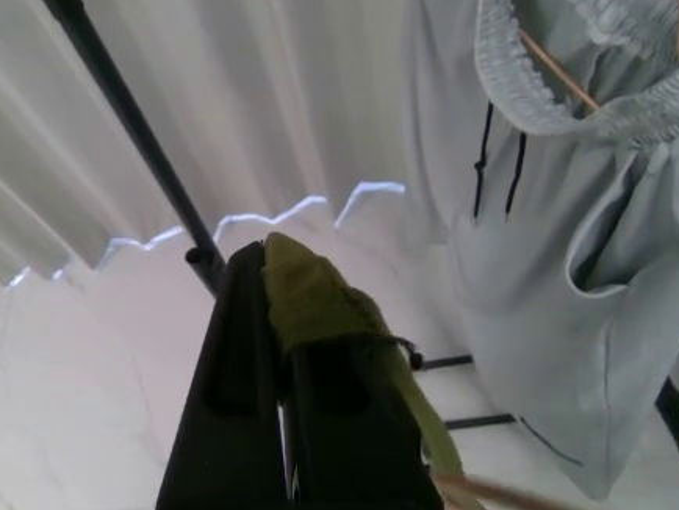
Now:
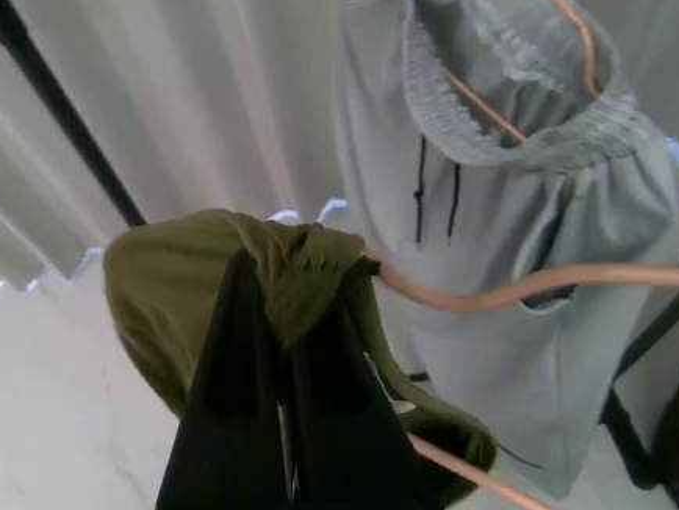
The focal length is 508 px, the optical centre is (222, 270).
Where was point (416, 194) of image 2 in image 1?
[478, 165]
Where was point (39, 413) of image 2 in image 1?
[71, 403]
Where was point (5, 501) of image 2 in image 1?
[40, 490]
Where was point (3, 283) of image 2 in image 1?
[29, 272]
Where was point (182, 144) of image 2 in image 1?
[208, 128]
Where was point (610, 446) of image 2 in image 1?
[663, 430]
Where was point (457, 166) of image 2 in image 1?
[523, 136]
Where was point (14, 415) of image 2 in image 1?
[46, 405]
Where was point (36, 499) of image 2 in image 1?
[71, 488]
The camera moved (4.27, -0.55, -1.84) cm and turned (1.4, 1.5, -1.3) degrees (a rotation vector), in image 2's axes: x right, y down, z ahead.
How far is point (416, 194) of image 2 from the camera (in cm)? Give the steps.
In image 1: (478, 165)
Lens distortion: small
With the camera's turn undone = (478, 165) rotated by (-1.4, -1.5, 1.3) degrees = (463, 185)
Parallax in x = 463 - 416 = 47 px
Pixels from centre = 463 - 222 = 241 px
Depth = (focal length * move right - pixels from centre * move ahead) / parallax = (508 * 4.27 - 241 * (-1.84)) / 47 = (2169.16 - (-443.44)) / 47 = 2612.6 / 47 = 55.6 cm
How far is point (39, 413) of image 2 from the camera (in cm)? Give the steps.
In image 1: (71, 403)
Lens distortion: small
With the camera's turn undone = (71, 403) rotated by (-1.4, -1.5, 1.3) degrees = (52, 414)
Parallax in x = 52 - 39 = 13 px
Pixels from centre = 52 - 222 = -170 px
Depth = (focal length * move right - pixels from centre * move ahead) / parallax = (508 * 4.27 - (-170) * (-1.84)) / 13 = (2169.16 - 312.8) / 13 = 1856.36 / 13 = 142.8 cm
